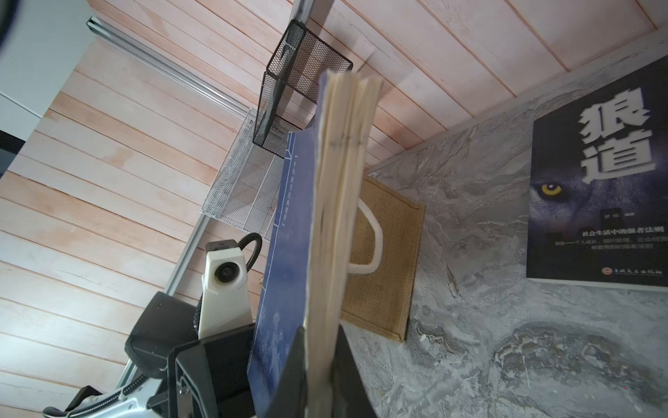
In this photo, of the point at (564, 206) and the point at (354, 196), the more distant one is the point at (564, 206).
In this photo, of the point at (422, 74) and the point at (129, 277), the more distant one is the point at (129, 277).
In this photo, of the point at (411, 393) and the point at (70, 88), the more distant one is the point at (70, 88).
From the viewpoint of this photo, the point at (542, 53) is 0.35 meters away.
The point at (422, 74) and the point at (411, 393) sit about 0.52 meters from each other.
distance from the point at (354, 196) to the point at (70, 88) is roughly 1.03 meters
